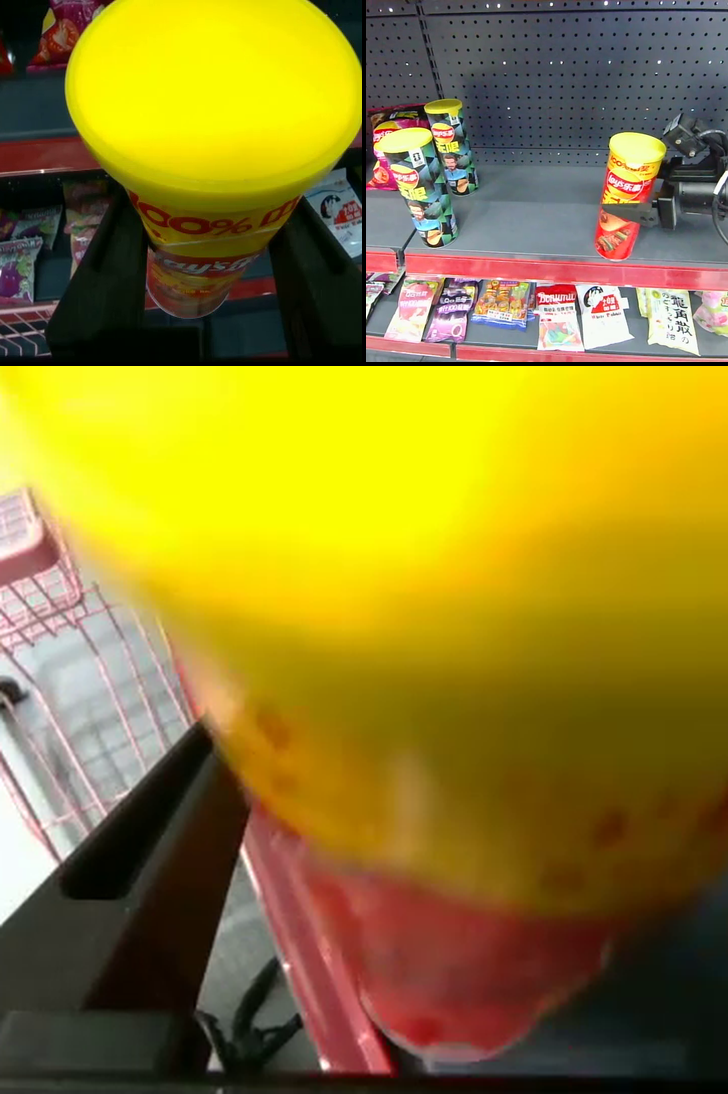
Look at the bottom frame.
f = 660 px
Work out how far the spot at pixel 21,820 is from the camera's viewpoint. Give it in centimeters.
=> 132.1 centimeters
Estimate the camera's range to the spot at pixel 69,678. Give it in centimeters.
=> 143.7 centimeters
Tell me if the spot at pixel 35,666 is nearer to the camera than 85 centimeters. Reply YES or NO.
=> NO
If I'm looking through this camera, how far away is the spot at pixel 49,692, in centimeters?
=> 143.1 centimeters
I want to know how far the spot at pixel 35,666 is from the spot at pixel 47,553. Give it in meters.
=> 0.905 meters
